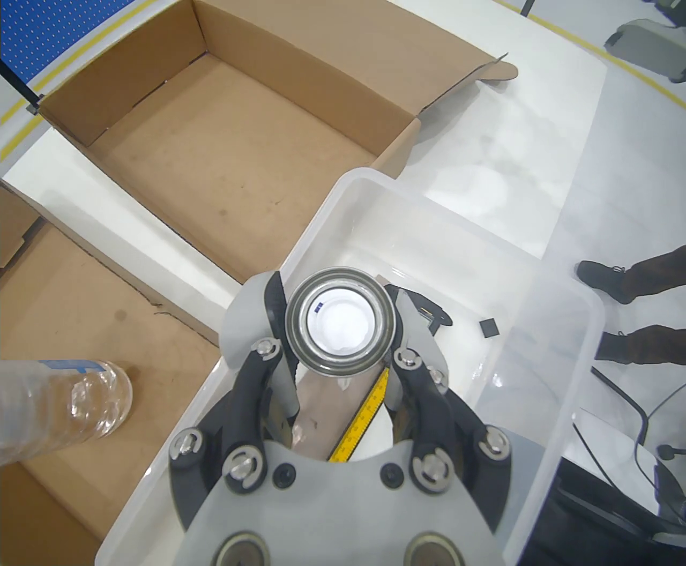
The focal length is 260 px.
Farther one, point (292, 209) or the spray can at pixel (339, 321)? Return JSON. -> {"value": "point (292, 209)"}
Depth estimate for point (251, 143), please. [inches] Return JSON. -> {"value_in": 11.4}
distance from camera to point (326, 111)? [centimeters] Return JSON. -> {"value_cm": 28.7}
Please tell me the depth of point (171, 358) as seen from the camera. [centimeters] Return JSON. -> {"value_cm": 23.2}
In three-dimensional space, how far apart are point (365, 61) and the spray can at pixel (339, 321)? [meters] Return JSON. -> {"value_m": 0.296}
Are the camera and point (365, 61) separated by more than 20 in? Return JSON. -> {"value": false}
